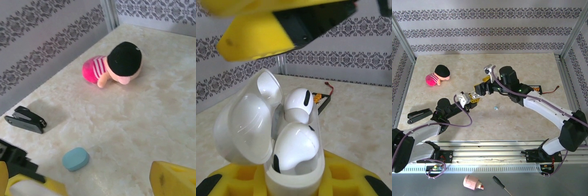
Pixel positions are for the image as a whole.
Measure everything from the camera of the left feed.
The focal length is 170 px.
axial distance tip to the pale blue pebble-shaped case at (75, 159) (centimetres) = 21.6
